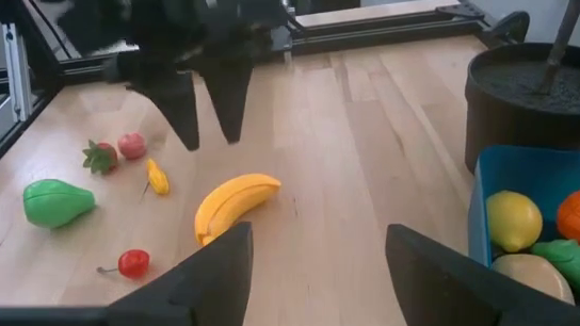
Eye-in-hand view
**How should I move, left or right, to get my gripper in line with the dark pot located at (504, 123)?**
Confirmed: right.

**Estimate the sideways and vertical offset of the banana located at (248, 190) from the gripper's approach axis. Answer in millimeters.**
It's 46 mm to the left and 60 mm down in the gripper's frame.

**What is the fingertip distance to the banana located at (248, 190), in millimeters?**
Something like 224 mm.

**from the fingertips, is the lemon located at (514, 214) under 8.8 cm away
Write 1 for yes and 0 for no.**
0

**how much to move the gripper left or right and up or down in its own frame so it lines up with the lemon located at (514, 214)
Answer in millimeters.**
Aligning the claw with the lemon located at (514, 214) in the gripper's frame takes 160 mm to the right and 52 mm down.

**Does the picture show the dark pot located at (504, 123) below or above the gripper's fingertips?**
The dark pot located at (504, 123) appears above the gripper's fingertips in the picture.

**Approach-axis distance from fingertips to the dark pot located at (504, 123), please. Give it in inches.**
The dark pot located at (504, 123): 7.0 in.

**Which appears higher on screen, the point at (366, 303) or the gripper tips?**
In the shot, the gripper tips appear higher than the point at (366, 303).

